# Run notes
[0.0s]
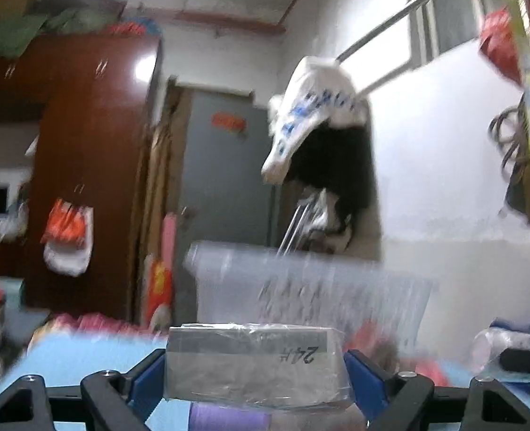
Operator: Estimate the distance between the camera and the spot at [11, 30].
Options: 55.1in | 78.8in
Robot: 78.8in
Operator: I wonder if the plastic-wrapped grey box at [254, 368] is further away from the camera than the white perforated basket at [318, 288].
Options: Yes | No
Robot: No
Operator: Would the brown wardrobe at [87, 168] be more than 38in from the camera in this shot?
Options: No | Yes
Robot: Yes
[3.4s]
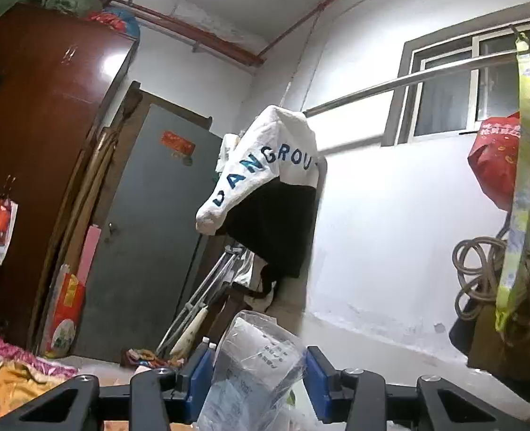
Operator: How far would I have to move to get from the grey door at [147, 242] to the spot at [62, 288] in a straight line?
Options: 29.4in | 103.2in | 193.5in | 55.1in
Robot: 29.4in
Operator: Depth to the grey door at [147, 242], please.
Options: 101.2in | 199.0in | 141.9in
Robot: 101.2in
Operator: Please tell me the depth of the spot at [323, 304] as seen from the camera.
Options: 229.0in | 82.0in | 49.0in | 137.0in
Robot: 49.0in
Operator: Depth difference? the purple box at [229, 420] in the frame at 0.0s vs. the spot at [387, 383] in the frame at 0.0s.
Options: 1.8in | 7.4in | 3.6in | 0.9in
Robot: 3.6in
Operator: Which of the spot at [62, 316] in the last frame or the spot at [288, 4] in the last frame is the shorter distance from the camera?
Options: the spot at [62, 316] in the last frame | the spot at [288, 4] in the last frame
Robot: the spot at [62, 316] in the last frame
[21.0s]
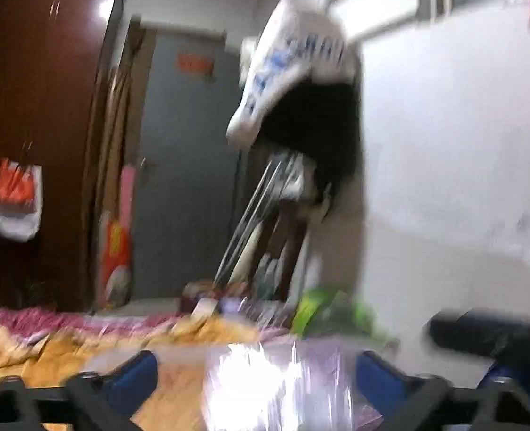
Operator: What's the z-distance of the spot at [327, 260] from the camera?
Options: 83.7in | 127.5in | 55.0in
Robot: 55.0in
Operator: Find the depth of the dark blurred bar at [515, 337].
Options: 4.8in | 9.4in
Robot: 4.8in
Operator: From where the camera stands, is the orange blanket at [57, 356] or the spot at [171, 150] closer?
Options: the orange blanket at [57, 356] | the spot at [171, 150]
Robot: the orange blanket at [57, 356]
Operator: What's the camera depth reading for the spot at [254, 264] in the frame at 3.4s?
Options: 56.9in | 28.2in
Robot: 56.9in
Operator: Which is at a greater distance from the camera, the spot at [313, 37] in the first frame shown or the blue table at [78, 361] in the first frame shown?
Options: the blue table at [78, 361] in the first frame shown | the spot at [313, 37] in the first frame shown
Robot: the spot at [313, 37] in the first frame shown
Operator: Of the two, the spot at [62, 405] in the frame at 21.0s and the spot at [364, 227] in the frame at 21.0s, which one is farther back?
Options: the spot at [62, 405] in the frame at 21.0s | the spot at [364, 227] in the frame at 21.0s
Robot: the spot at [364, 227] in the frame at 21.0s
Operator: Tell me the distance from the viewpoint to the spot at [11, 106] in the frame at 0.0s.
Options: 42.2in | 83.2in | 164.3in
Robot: 83.2in
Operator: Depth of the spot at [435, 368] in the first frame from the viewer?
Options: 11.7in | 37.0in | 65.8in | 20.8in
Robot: 11.7in
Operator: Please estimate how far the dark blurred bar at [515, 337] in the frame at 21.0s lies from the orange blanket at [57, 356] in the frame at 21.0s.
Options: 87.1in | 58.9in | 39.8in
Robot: 39.8in
